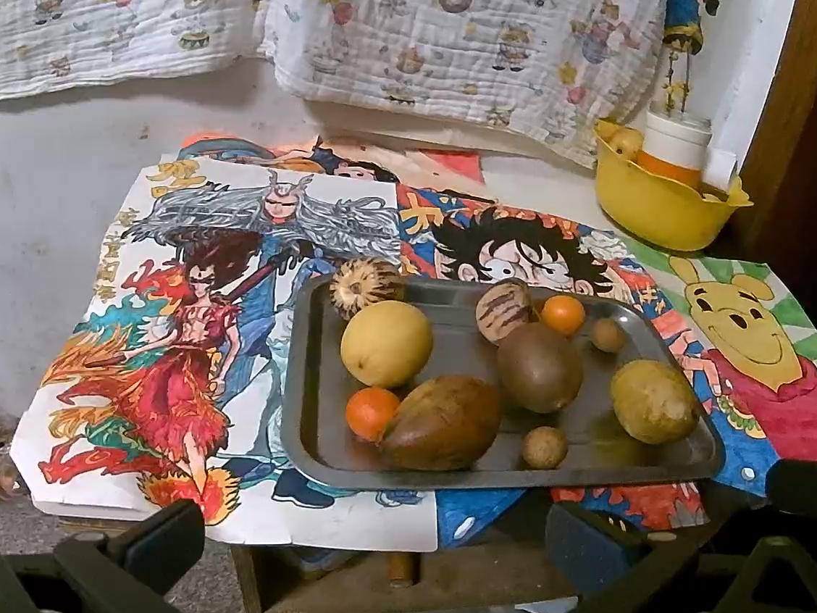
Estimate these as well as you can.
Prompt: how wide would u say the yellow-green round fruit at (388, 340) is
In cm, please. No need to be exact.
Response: About 6 cm.

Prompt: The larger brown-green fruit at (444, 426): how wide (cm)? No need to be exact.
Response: About 6 cm.

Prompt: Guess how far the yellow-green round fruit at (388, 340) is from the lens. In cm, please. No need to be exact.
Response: About 32 cm.

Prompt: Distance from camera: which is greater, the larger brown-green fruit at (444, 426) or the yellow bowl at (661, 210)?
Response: The yellow bowl.

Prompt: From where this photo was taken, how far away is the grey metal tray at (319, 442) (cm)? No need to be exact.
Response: About 31 cm.

